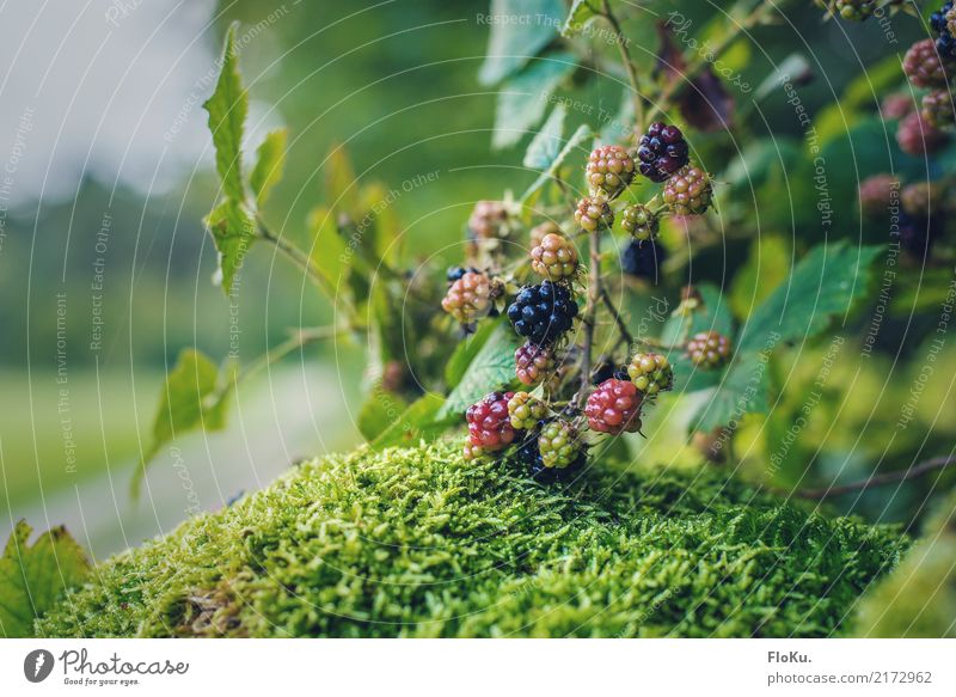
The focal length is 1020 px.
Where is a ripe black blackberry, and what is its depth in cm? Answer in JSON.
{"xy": [543, 312], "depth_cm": 26.9}
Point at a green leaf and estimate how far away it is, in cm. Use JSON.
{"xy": [228, 120], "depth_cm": 30.4}
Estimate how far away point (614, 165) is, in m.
0.268
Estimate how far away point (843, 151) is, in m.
0.399
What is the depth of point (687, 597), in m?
0.256
